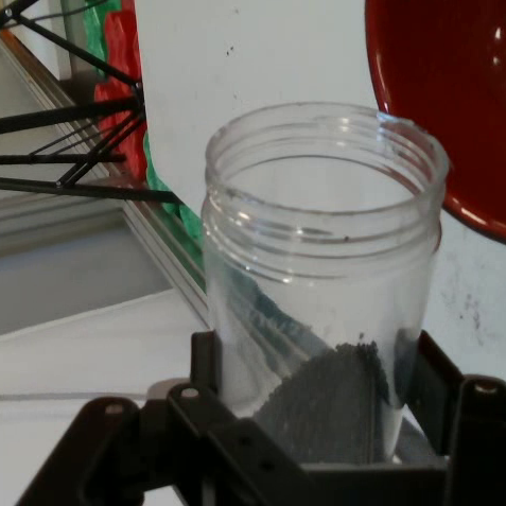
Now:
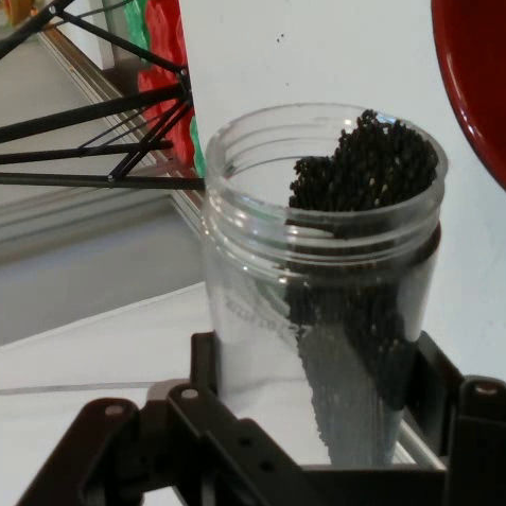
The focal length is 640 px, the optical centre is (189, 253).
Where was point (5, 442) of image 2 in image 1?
out of view
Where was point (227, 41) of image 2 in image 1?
[181, 53]
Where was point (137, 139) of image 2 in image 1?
[89, 149]
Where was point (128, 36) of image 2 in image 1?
[87, 48]
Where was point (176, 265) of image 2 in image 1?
[123, 277]
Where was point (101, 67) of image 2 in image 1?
[58, 77]
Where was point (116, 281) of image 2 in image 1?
[60, 290]
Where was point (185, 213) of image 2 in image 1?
[135, 227]
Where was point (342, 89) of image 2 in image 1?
[287, 102]
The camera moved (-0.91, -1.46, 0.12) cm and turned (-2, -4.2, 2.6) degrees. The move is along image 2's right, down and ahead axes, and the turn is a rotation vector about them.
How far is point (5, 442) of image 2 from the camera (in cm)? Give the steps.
Match in image 1: out of view, so can't triangulate
Depth by eye ≈ 74.6 cm
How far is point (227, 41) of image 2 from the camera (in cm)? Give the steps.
Match in image 1: (181, 53)
Lens distortion: small
Corrected for the turn = (181, 53) rotated by (2, 4.2, -2.6) degrees = (218, 27)
Disparity in y = 27 - 41 = -14 px
Pixels from centre = 27 - 253 = -226 px
Depth = (focal length × move down - pixels from centre × move ahead) / disparity = (640 × (-1.46) - (-226) × 0.12) / (-14) = (-934.4 - (-27.12)) / (-14) = -907.28 / (-14) = 64.8 cm
